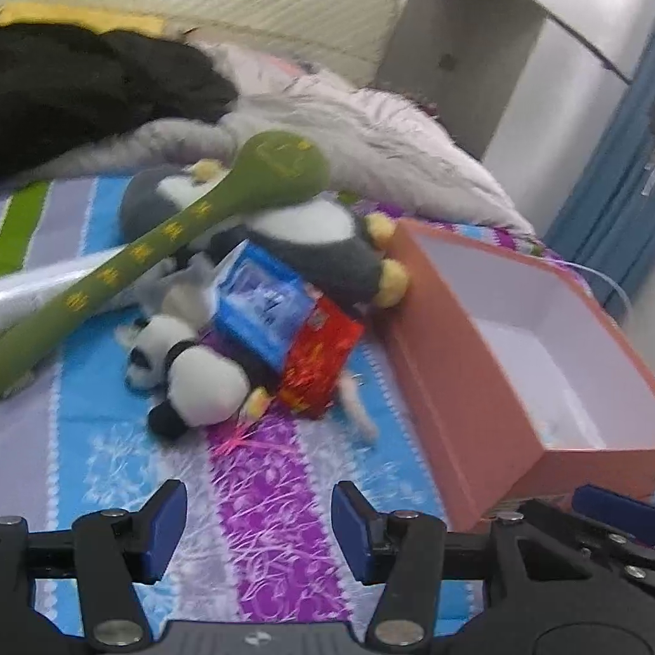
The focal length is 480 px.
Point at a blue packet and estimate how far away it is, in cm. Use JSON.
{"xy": [266, 304], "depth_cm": 41.5}
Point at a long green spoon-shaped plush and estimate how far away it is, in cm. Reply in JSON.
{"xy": [277, 169], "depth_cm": 45.8}
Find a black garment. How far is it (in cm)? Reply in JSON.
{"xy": [15, 95], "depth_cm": 46.2}
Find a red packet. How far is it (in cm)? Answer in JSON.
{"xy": [318, 353], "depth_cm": 41.7}
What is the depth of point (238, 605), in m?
0.28
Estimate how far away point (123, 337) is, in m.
0.42
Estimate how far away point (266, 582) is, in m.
0.29
